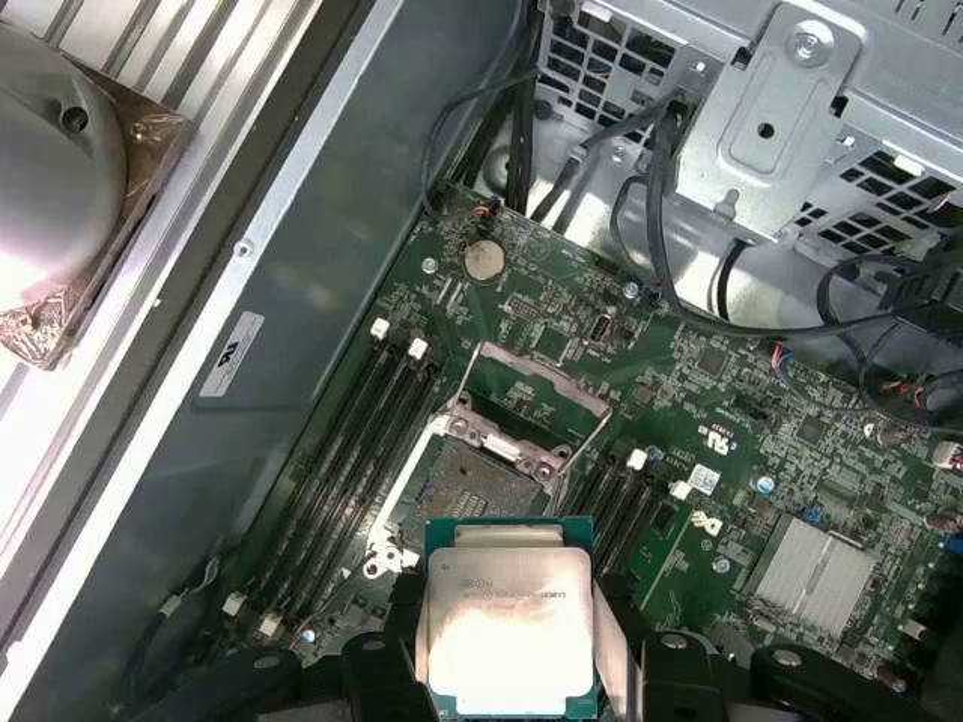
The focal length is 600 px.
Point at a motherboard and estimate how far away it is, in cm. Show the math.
Position in the image: (516, 379)
Edge pixels: (320, 403), (872, 675)
Span in the image = √((872 − 320)² + (675 − 403)²) = 615 px
Actual span ≈ 29.7 cm
Distance = focal length × actual span ÷ span in the image = 600 × 29.7 ÷ 615 = 29.0 cm
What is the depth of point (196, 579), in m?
0.269
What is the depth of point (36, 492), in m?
0.326
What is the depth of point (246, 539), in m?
0.295
